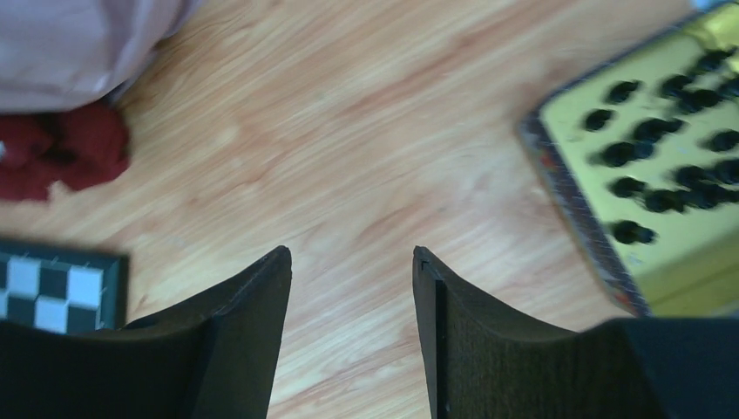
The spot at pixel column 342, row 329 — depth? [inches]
Looks like 12.4 inches.
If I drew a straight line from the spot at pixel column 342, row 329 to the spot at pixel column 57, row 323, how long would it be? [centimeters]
Best guess: 26.2 centimeters.
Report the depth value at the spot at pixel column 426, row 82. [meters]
About 0.295 meters from the camera.
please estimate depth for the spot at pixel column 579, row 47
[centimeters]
27.7 centimeters or so.
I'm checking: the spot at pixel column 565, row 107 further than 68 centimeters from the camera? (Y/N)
N
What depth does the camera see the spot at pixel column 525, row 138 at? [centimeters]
Estimated at 28.7 centimeters.
